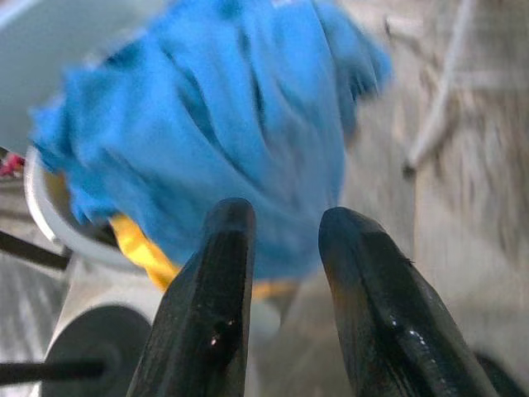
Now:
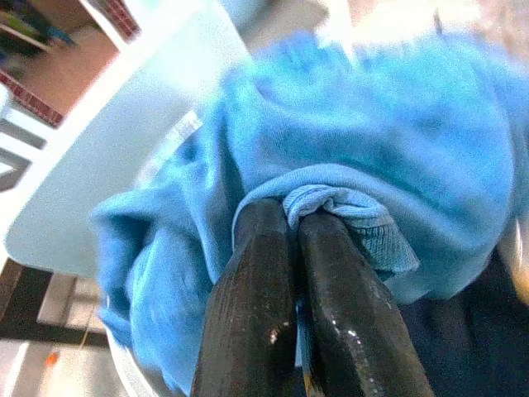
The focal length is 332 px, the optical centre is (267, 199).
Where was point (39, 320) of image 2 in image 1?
out of view
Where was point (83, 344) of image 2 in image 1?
out of view
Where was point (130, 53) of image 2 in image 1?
out of view
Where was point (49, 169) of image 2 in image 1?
out of view
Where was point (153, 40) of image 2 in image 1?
out of view
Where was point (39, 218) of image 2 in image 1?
out of view
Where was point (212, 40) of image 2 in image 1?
out of view
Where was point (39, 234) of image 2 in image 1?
out of view
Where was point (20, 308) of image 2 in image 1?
out of view
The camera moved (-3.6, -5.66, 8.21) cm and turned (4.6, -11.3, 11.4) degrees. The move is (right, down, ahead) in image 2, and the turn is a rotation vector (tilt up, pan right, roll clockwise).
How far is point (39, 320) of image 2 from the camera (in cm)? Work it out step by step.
Same point in image 1: out of view, so can't triangulate
Depth ≈ 66.8 cm
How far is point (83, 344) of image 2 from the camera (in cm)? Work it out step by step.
Same point in image 1: out of view, so can't triangulate
Depth ≈ 75.2 cm
